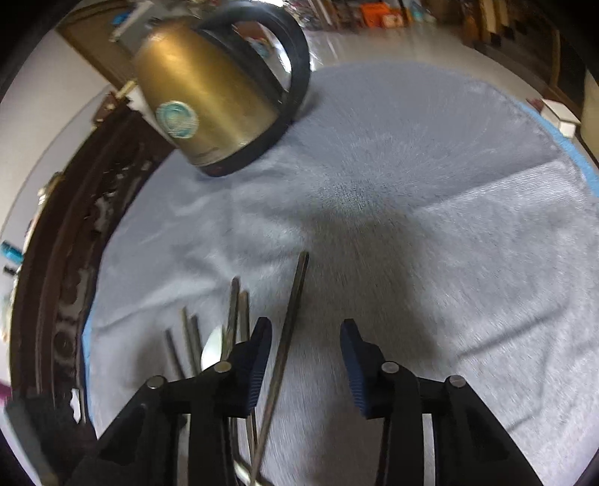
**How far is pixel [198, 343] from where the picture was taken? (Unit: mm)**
181 mm.

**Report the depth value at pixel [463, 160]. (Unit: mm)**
The depth is 145 mm.

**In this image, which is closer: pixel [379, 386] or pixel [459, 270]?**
Pixel [379, 386], by the look of it.

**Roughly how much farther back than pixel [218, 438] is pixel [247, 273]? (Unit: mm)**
The gap is 138 mm.

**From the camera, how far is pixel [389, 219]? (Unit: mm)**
Estimated at 155 mm.

